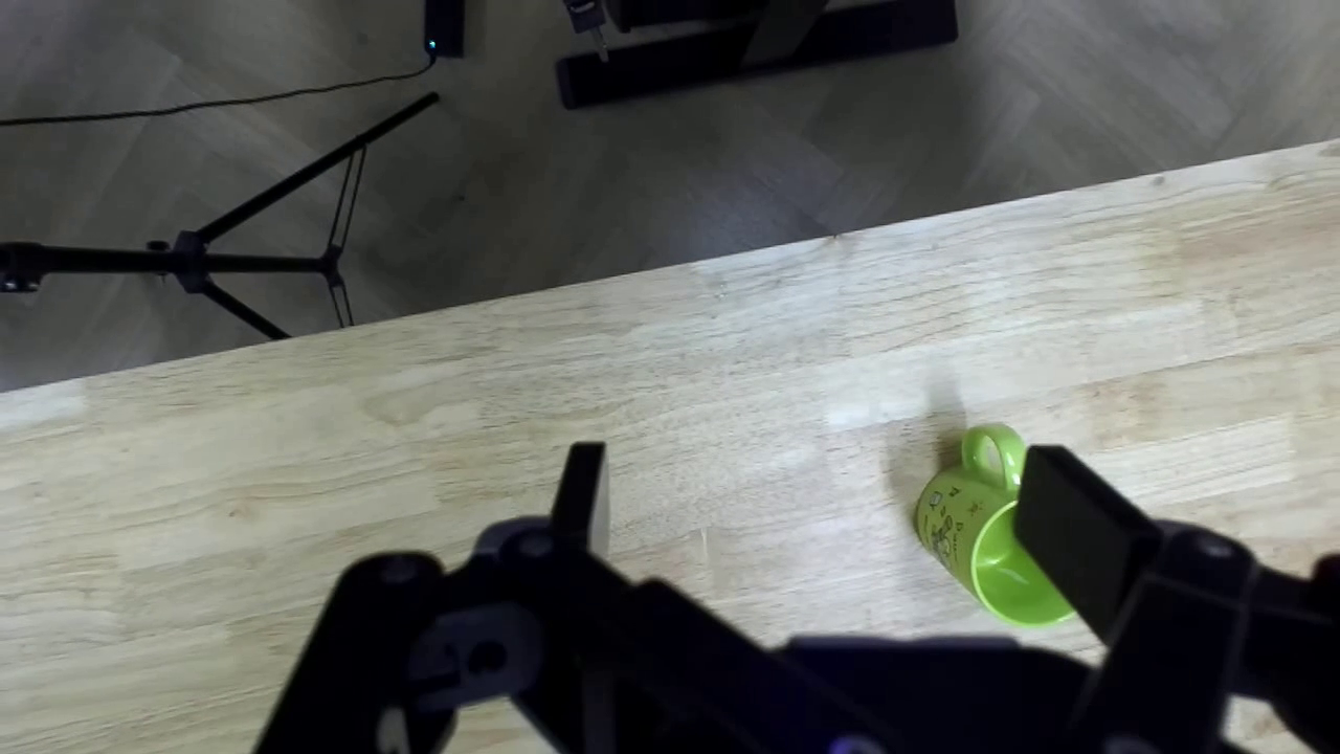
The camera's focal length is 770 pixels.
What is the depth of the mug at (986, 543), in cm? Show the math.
True size ≈ 11.9 cm
Edges: (961, 452), (1009, 622)
Size in the image = sqrt((1009 - 961)^2 + (622 - 452)^2) = 177 px
Distance = focal length * true size / size in the image = 770 * 11.9 / 177 = 51.8 cm
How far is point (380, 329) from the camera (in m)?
0.526
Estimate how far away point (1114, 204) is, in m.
0.538
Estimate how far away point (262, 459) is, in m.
0.534
